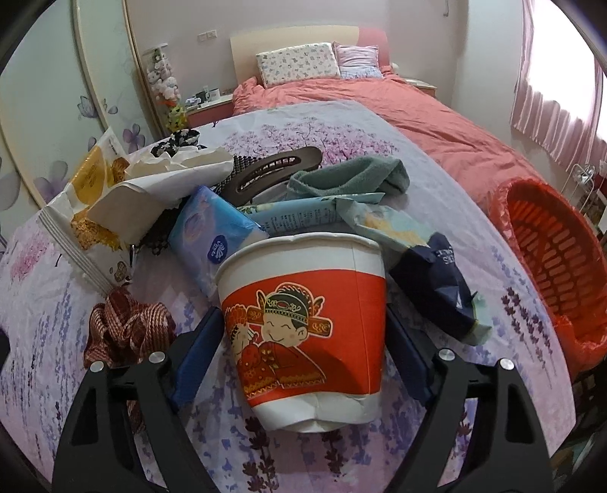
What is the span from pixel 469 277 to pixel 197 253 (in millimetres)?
179

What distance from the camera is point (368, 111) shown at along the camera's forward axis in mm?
339

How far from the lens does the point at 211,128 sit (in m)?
0.35

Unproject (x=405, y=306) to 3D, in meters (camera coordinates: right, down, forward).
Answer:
(0.060, 0.035, 0.126)

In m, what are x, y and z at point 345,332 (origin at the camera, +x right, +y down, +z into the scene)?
(0.016, 0.032, 0.083)

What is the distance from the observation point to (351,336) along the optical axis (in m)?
0.08

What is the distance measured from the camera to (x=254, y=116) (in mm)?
357

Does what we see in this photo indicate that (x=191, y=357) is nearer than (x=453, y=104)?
Yes

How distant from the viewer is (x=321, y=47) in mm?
1444

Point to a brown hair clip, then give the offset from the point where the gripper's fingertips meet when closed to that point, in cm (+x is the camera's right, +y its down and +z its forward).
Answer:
(273,167), offset (-2.7, -10.7, 6.6)

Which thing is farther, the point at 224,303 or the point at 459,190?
the point at 459,190

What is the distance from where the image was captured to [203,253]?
12.7 centimetres

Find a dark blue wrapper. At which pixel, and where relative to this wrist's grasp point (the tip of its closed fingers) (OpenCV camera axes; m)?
[436,288], offset (0.061, -0.017, -0.033)

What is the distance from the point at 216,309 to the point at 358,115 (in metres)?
0.35

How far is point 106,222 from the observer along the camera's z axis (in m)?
0.11

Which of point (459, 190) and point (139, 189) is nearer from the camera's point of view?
point (139, 189)

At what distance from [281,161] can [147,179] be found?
0.386ft

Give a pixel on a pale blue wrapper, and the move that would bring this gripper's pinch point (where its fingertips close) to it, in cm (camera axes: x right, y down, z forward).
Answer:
(387, 224), offset (4.4, -4.9, -0.9)

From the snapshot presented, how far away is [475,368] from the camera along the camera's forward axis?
6.1 cm

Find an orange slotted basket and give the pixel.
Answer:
[550,247]

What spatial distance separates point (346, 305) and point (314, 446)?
0.08 meters

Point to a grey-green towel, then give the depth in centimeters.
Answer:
[349,175], 17.5 centimeters

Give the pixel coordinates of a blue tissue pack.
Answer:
(213,231)
